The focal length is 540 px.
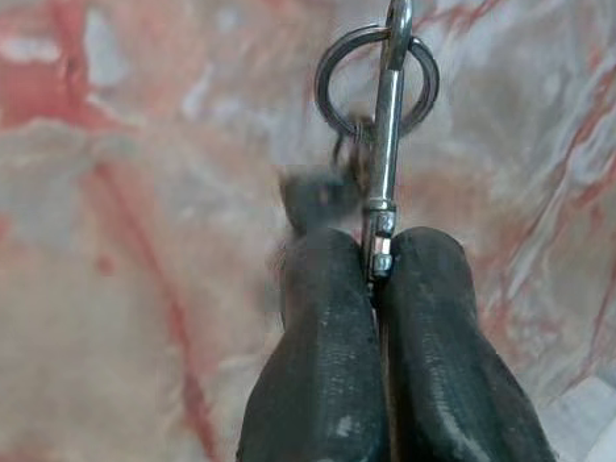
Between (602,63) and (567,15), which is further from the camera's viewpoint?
(602,63)

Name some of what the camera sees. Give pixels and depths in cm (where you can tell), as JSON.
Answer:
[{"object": "key ring", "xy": [375, 73]}, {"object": "silver carabiner", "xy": [383, 132], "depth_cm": 9.9}]

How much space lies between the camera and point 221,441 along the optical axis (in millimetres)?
429

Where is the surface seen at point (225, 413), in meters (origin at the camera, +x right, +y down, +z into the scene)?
(-0.064, 0.144, 0.417)

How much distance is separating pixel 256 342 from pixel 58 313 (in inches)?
5.61

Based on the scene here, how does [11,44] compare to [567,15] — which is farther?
[567,15]

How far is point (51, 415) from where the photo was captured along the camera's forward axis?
0.34 meters

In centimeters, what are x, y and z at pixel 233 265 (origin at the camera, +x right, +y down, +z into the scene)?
(-4.9, 2.3, 35.7)

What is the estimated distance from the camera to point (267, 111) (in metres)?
0.32

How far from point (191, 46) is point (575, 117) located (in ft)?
1.26

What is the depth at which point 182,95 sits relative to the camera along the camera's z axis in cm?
29.2

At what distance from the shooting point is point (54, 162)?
0.896 ft

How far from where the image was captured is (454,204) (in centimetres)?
44.9

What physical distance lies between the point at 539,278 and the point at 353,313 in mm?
581

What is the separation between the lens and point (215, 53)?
0.958ft

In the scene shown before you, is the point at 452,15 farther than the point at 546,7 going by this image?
No

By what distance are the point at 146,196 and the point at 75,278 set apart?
2.39 inches

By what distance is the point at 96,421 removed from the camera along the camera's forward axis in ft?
1.17
